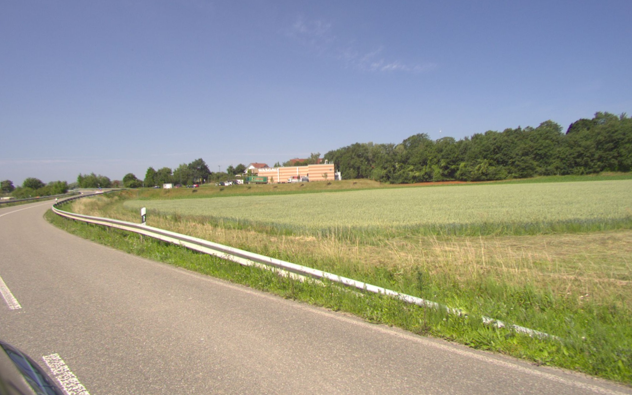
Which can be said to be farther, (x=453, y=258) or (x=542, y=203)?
(x=542, y=203)

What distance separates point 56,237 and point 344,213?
51.7 feet

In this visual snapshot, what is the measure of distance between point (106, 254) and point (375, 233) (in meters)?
10.4

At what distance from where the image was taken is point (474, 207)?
79.4 ft

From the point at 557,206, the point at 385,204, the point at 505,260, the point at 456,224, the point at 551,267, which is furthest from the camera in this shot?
the point at 385,204

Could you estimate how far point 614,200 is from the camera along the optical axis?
23.8 metres

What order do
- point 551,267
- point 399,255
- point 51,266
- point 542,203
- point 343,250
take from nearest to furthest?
point 51,266 < point 551,267 < point 399,255 < point 343,250 < point 542,203

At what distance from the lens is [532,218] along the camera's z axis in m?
17.7

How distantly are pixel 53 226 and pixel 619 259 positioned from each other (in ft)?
91.1

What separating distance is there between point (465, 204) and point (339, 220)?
13358 millimetres

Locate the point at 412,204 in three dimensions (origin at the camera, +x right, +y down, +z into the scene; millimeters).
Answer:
(8149, 529, 29930)

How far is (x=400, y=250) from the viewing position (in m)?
13.4

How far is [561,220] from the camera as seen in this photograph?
17.2 meters

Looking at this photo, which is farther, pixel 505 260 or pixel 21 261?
pixel 505 260

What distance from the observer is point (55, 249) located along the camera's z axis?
443 inches

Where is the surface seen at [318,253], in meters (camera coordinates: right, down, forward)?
(0.10, 1.98, 13.06)

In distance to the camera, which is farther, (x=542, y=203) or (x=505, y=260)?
(x=542, y=203)

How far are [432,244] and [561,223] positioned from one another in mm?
7706

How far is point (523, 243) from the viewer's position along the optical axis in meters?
14.2

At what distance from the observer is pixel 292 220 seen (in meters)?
20.3

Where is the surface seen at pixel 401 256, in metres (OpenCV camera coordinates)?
(2.93, 1.97, 12.17)

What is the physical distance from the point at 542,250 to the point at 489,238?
3.13m

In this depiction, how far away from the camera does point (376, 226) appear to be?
53.6 ft
